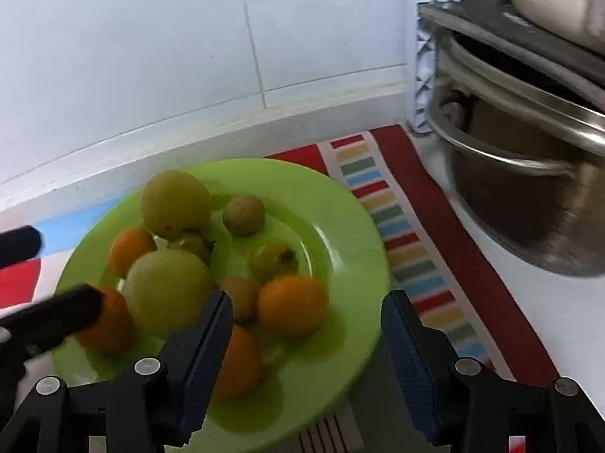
How wide do my fingers need to spread to hold the orange fruit located at x=293, y=304? Roughly 36 millimeters
Depth to the steel pot located at x=547, y=171, please. Roughly 128 millimeters
